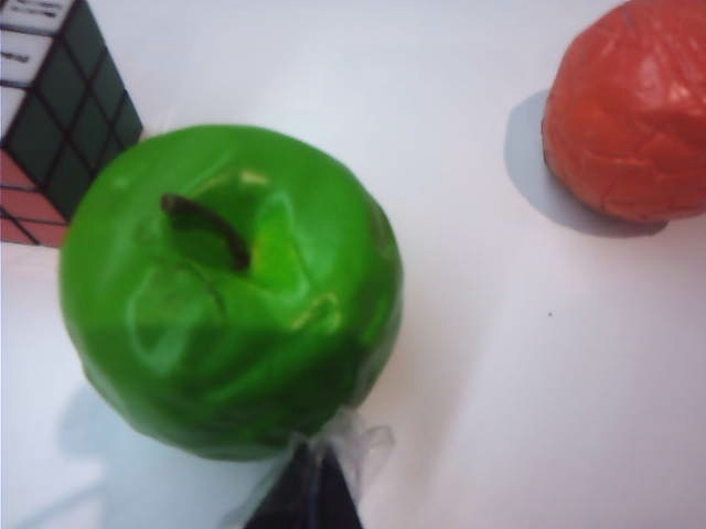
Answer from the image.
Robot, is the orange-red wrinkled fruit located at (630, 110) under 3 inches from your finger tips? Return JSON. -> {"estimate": false}
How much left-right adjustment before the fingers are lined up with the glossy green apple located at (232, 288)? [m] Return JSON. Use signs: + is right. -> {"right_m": -0.016}
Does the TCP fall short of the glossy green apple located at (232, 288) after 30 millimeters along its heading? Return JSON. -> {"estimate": false}
